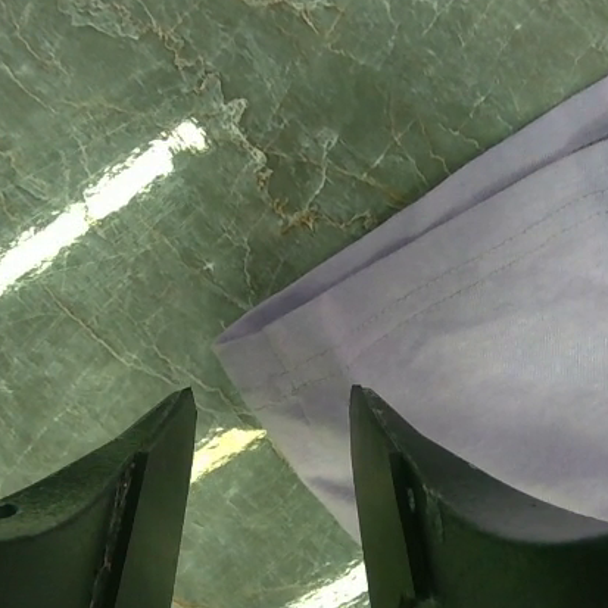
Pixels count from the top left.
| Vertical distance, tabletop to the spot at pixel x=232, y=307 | 0.0 cm |
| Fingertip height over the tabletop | 2.0 cm |
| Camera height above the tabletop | 15.9 cm |
